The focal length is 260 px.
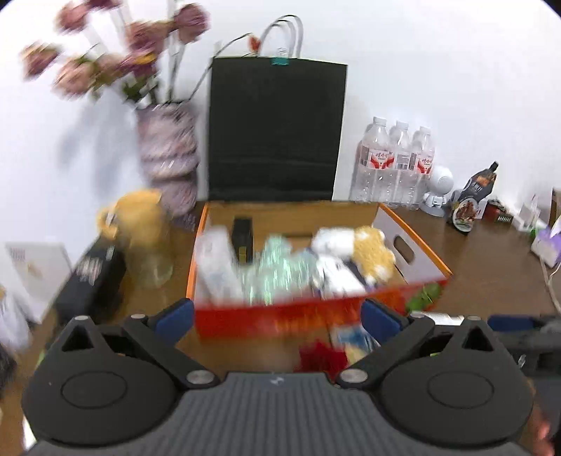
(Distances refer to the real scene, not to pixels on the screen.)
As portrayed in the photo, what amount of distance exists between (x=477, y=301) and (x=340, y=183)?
43.0 centimetres

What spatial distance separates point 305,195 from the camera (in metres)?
0.530

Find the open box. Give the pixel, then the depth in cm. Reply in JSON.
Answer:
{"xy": [414, 246], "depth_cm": 37.3}

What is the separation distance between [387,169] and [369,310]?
54.2 centimetres

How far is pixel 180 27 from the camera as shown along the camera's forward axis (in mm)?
293

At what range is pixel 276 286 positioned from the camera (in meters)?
0.310

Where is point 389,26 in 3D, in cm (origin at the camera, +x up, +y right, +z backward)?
(49.4, 26.0, -42.4)

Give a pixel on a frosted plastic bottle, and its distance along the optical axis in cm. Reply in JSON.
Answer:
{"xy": [217, 263], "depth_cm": 29.2}

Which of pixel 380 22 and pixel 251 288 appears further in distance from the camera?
pixel 380 22

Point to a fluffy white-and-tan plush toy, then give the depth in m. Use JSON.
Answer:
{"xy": [361, 246], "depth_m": 0.379}

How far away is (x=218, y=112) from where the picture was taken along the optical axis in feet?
1.416

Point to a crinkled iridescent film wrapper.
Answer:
(277, 267)

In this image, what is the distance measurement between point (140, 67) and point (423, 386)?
1.506 feet

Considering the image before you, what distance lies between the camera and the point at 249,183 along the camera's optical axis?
510 mm

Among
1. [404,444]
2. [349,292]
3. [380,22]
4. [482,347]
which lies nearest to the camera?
[404,444]

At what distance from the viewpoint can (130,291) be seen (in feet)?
1.107

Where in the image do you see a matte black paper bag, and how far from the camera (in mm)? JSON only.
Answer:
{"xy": [277, 130], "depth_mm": 459}

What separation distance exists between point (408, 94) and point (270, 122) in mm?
369

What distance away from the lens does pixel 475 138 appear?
1.894 feet

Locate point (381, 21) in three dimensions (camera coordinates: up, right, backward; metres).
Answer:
(0.498, 0.238, -0.420)

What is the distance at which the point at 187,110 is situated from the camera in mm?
445

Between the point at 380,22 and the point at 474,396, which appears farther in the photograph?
the point at 380,22

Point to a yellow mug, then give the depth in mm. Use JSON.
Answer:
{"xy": [140, 225], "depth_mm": 308}
